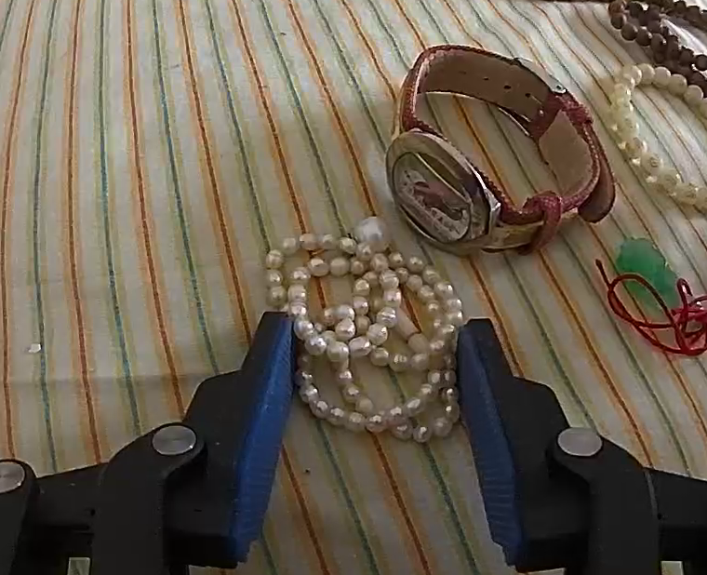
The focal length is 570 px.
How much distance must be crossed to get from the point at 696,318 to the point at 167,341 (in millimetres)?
131

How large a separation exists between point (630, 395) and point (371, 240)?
7.4 centimetres

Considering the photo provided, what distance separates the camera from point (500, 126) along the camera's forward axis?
162 mm

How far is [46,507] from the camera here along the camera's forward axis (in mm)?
72

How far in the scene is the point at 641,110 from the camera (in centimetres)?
17.4

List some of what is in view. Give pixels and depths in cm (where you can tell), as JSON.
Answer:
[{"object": "red-strapped watch", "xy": [489, 158]}, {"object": "striped cloth", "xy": [88, 67], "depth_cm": 15.7}]

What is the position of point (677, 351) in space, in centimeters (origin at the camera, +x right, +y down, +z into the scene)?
(8.2, 1.9, 13.0)

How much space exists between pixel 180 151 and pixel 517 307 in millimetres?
95

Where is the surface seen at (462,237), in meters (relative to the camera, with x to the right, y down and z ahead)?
(0.026, -0.011, 0.133)

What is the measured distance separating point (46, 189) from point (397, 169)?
0.092 meters

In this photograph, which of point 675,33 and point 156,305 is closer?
point 156,305

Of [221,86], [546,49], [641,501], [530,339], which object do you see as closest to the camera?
[641,501]

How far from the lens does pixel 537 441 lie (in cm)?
8.3

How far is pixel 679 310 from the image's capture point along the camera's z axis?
13.6cm

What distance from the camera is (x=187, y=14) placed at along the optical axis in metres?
0.174

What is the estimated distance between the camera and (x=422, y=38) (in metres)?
0.178

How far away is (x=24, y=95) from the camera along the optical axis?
0.489 feet

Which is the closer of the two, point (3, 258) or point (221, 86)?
point (3, 258)
